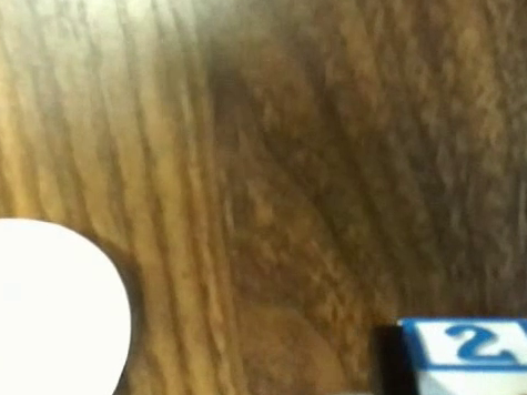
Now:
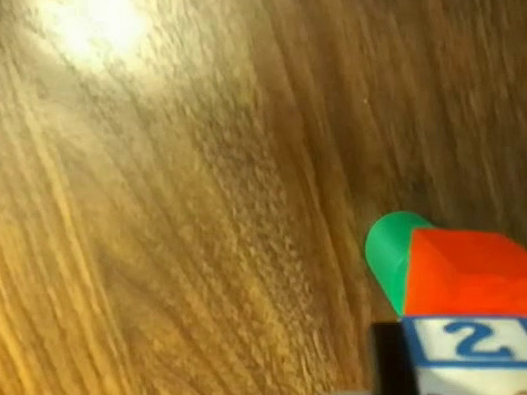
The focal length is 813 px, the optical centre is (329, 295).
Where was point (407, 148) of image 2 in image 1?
out of view
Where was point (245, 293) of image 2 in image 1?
[448, 40]
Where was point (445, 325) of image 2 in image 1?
moved
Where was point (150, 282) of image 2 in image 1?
out of view
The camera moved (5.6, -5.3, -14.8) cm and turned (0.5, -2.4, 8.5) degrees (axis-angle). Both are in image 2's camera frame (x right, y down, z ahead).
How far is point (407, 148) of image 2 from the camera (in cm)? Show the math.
Same point in image 1: out of view, so can't triangulate
Depth by eye ≈ 30.4 cm
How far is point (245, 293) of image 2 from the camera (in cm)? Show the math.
Same point in image 1: (448, 40)
Lens distortion: small
Corrected for the turn = (448, 40) rotated by (-0.5, 2.4, -8.5) degrees = (444, 29)
Shift in y = 29 − 293 = -264 px
Pixels from centre = 29 − 295 = -266 px
Depth = (focal length × move down − pixels from centre × move ahead) ÷ shift = (813 × (-5.3) − (-266) × (-14.8)) ÷ (-264) = (-4308.9 − 3936.8) ÷ (-264) = -8245.7 ÷ (-264) = 31.2 cm
